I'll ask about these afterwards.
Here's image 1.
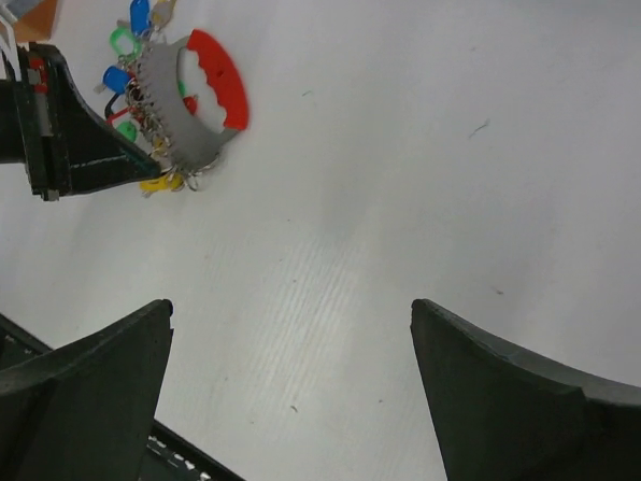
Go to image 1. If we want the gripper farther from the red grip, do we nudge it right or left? right
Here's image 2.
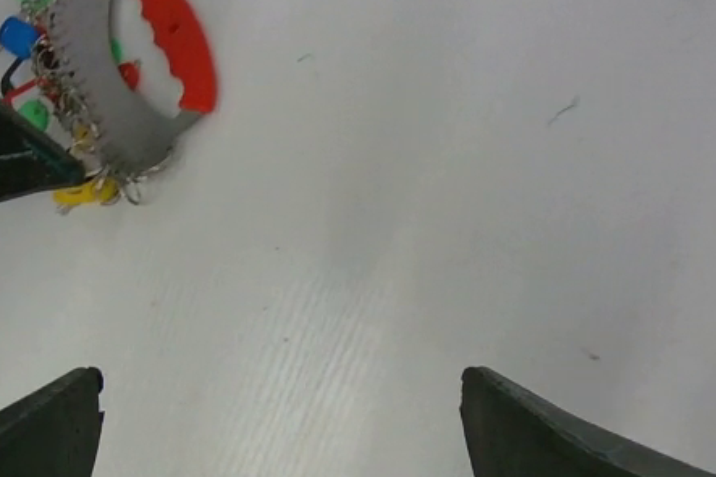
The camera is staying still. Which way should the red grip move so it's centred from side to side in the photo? right
